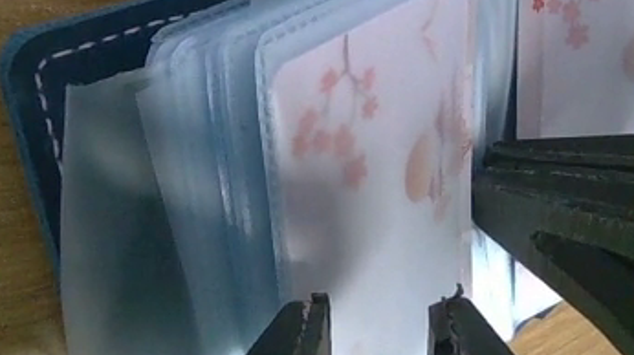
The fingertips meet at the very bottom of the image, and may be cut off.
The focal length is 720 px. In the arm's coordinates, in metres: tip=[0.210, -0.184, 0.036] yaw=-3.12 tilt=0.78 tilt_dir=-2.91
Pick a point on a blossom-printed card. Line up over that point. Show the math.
Blossom-printed card: at (369, 150)
Going straight down, the gripper lands at: (322, 308)
Offset right in the image ≈ 0.010 m
Offset up in the image ≈ 0.021 m
Image right, in the arm's axes = (cos(yaw), sin(yaw)) = (cos(-3.12), sin(-3.12)) = (-1.000, -0.022)
Image up, in the arm's axes = (-sin(yaw), cos(yaw)) = (0.022, -1.000)
Move = offset right * image right + offset up * image up = 0.010 * (-1.000, -0.022) + 0.021 * (0.022, -1.000) = (-0.010, -0.021) m
New position = tip + move = (0.210, -0.184) + (-0.010, -0.021) = (0.200, -0.205) m
Distance to move = sqrt((-0.010)^2 + (-0.021)^2) = 0.023 m
Already lined up (within 0.02 m)? 0.023 >= 0.02, so no
